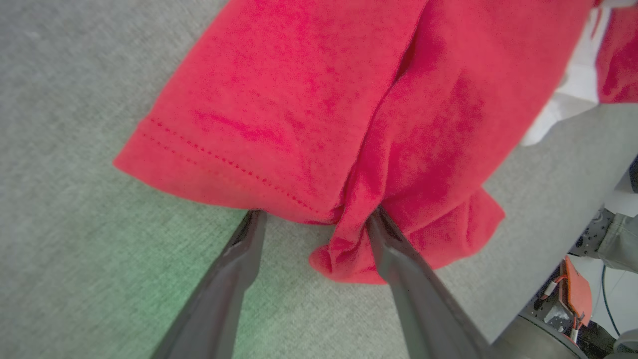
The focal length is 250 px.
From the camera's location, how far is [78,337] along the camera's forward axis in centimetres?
8.9

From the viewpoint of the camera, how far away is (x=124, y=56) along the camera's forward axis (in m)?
0.086

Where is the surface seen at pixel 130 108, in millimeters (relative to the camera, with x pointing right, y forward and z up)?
(-69, 89, 24)

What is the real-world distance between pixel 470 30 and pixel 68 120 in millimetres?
160

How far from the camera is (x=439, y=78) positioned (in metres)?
0.098

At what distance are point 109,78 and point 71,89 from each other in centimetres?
1.4

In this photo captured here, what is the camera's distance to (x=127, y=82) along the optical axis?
0.288 feet

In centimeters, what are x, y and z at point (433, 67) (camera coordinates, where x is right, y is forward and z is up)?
(4.7, 9.7, 4.2)

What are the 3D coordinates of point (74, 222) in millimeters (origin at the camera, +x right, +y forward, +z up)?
(-90, 87, -19)

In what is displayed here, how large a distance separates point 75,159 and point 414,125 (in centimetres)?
13.1

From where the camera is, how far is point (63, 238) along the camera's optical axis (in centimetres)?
8.6

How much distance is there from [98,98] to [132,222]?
4.7cm

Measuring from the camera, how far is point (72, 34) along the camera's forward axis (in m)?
0.082

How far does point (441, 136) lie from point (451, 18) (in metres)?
0.047

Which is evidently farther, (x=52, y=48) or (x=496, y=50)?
(x=496, y=50)

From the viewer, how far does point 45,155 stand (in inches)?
3.27

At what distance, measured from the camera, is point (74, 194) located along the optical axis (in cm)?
8.7

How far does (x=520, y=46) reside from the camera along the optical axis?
106 mm
